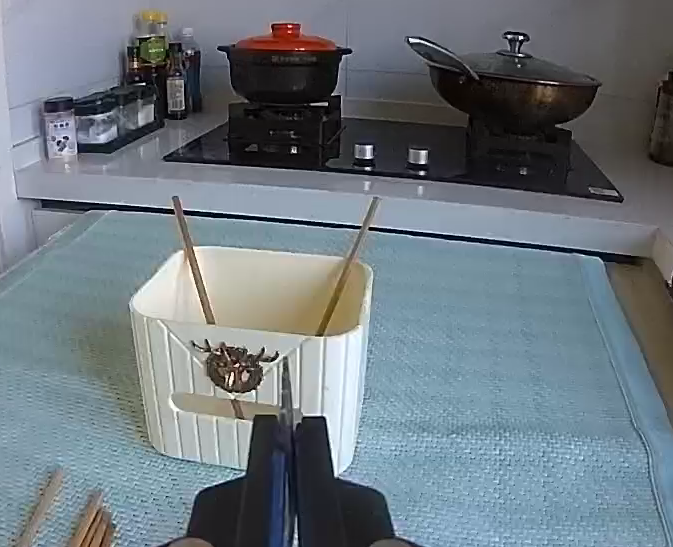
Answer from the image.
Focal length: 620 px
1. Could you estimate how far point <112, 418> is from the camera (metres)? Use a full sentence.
Along the camera's viewing axis, point <112, 418> is 0.480 metres out.
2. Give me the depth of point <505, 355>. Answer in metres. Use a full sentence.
In this image, the depth of point <505, 355> is roughly 0.594 metres.
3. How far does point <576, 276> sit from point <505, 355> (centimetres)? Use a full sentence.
Point <505, 355> and point <576, 276> are 22.8 centimetres apart.
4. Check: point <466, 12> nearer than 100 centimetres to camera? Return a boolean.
False
